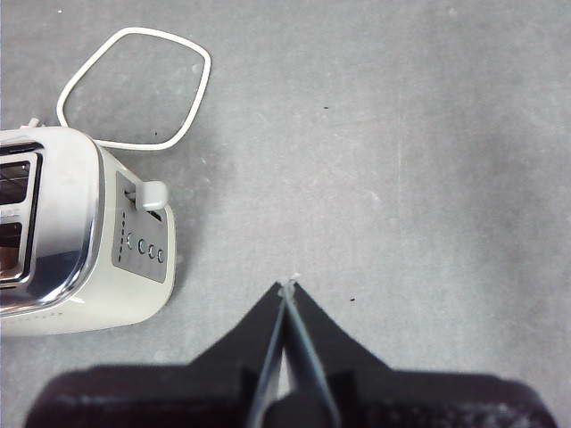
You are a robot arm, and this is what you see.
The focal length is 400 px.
Can you tell if the toaster seen at (81, 241) is more than 0.7 metres away from the camera? Return JSON.
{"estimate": false}
distance the toaster seen at (81, 241) and the grey lever seen at (149, 193)
I need it in metres. Return JSON.
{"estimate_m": 0.073}
From the camera, how far is the point at (522, 73) (metres)? Return JSON.
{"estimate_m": 0.508}
What's the camera depth reading for the grey lever seen at (149, 193) (metres)? Return JSON.
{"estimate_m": 0.354}
Work out how far the point at (164, 111) is from the camera's viewpoint. I need it in metres. Return JSON.
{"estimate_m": 0.541}
I'd like the distance from the camera to the point at (193, 69). I need it in metres. Return JSON.
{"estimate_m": 0.559}
Between the point at (193, 69) and the point at (111, 301), what's the distance (metres)? Return JSON.
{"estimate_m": 0.346}
Compute the depth of the point at (316, 14) in camera coordinates. I need it in metres. Return JSON.
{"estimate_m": 0.569}
